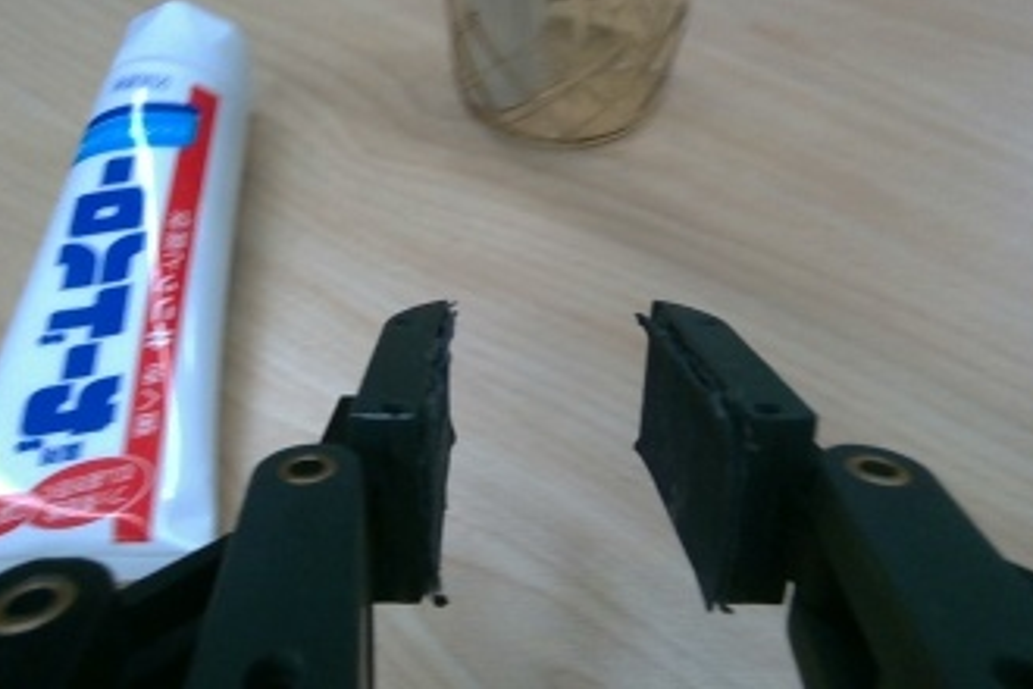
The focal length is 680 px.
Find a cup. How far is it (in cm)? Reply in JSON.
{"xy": [568, 7], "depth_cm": 18.3}
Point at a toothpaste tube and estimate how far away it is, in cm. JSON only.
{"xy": [82, 468], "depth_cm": 14.1}
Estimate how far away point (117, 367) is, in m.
0.148
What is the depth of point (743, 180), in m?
0.208
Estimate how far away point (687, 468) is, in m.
0.086
